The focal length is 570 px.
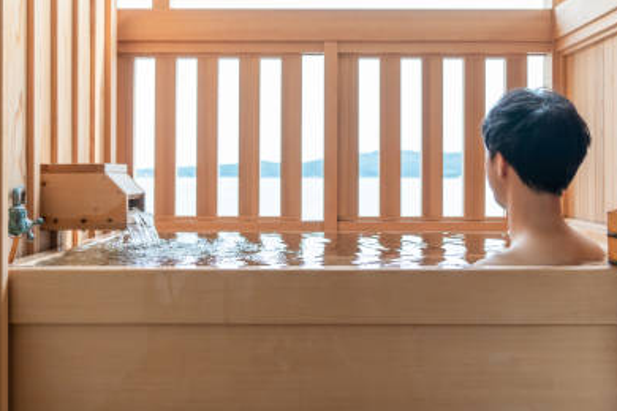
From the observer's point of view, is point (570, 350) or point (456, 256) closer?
point (570, 350)

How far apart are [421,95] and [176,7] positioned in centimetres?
144

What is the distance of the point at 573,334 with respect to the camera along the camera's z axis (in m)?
1.44

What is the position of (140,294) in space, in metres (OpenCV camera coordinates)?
(-0.42, 0.22, 1.45)

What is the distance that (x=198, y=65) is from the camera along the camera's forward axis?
3.10m

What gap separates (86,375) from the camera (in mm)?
1476

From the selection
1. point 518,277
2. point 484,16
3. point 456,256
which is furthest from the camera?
point 484,16

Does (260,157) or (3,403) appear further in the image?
(260,157)

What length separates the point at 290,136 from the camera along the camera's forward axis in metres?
3.15

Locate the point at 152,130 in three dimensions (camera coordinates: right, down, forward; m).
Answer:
(-0.86, -0.42, 3.15)

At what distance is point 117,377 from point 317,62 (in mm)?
2113

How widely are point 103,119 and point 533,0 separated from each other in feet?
8.08

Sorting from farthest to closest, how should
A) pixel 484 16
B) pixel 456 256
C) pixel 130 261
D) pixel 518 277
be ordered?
pixel 484 16, pixel 456 256, pixel 130 261, pixel 518 277

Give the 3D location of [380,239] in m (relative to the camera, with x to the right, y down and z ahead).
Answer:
(0.35, 0.16, 2.76)

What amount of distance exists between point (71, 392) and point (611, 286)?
137 cm

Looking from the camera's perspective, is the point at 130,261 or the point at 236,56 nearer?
the point at 130,261

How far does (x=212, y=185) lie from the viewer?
3166 millimetres

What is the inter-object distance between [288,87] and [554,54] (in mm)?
1439

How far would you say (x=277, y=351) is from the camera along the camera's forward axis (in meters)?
1.47

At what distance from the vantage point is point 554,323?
4.71 ft

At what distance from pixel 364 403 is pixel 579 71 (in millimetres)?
2207

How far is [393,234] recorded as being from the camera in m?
2.91

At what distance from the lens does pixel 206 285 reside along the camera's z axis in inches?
57.2
